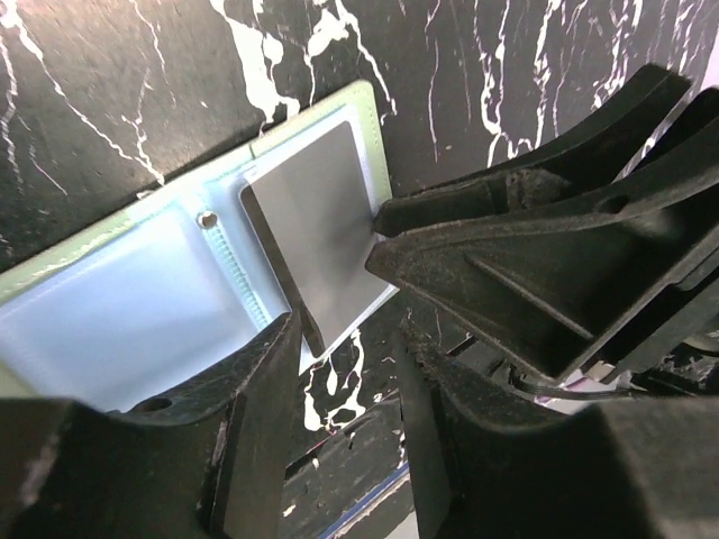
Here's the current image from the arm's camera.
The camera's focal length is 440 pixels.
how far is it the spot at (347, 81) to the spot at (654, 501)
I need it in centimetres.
roughly 16.7 cm
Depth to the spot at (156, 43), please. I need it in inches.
The camera is 4.8 in from the spot at (156, 43).
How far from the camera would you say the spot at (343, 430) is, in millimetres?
Estimated at 244 mm.
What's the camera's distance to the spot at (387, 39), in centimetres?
17.5 cm or so.
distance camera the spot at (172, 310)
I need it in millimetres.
The spot at (172, 310) sits about 144 mm away.
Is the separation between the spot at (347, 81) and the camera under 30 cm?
Yep
